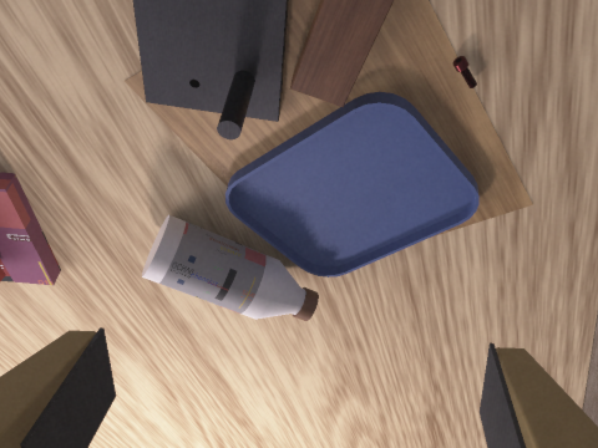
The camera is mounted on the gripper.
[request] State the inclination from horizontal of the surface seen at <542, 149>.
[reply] Approx. 0 deg
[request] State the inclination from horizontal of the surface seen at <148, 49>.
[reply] Approx. 0 deg
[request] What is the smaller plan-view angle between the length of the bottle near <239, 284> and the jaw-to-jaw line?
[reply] Approx. 31 deg
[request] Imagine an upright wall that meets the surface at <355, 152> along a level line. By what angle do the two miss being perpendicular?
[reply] Approx. 0 deg
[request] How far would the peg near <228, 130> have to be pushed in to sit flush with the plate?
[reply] Approx. 6 cm
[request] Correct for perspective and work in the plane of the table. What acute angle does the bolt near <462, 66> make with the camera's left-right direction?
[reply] Approx. 54 deg
